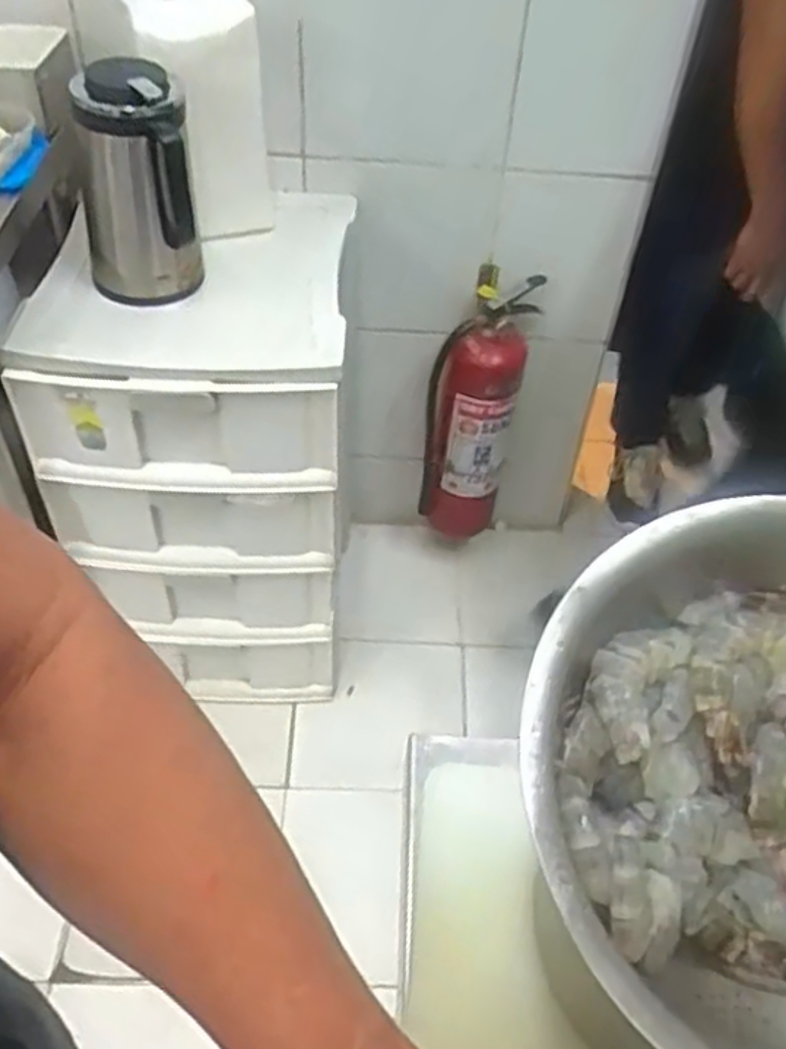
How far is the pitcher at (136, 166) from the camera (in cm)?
113.0
